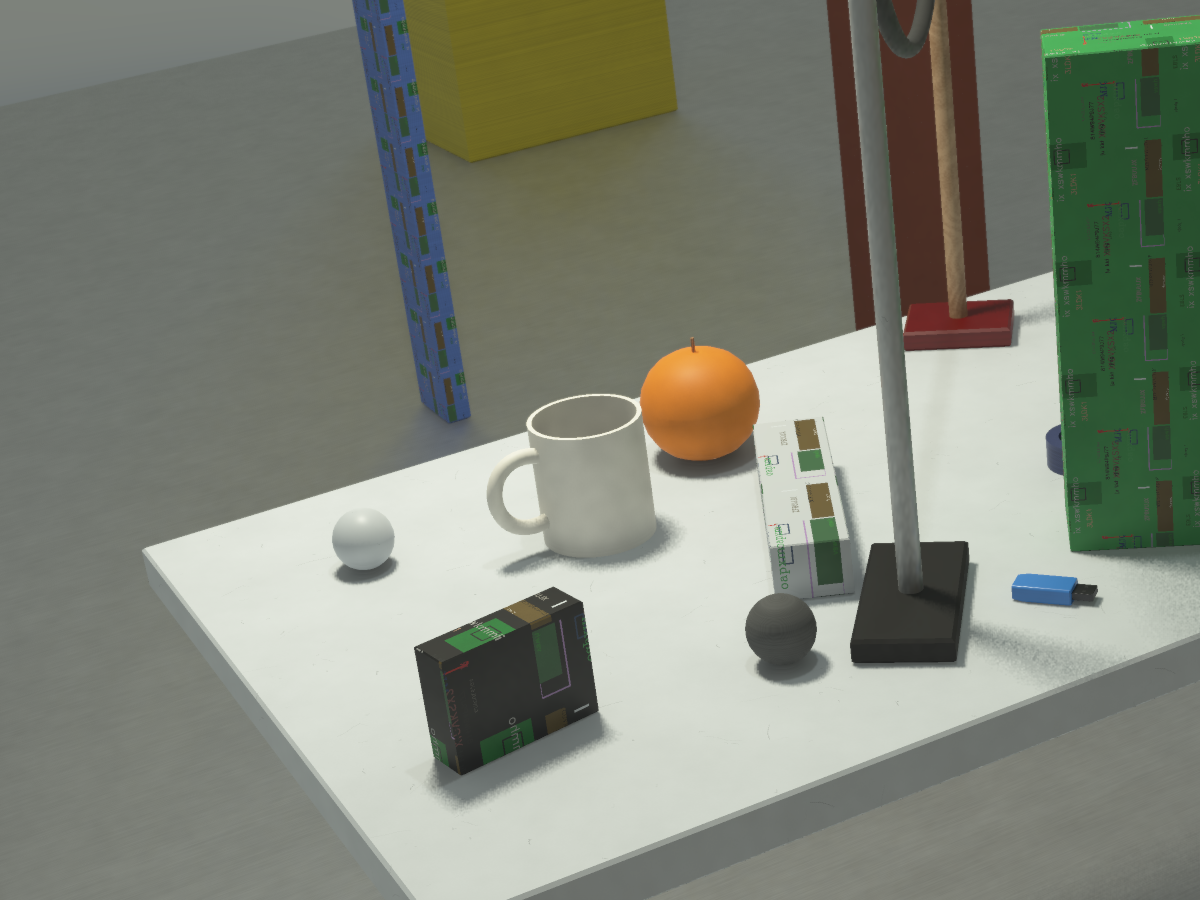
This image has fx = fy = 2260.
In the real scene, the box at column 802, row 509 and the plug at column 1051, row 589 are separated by 16 cm, point to point.
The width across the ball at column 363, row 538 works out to 4 cm.
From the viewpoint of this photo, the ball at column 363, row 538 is 142 cm away.
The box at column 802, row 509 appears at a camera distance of 135 cm.
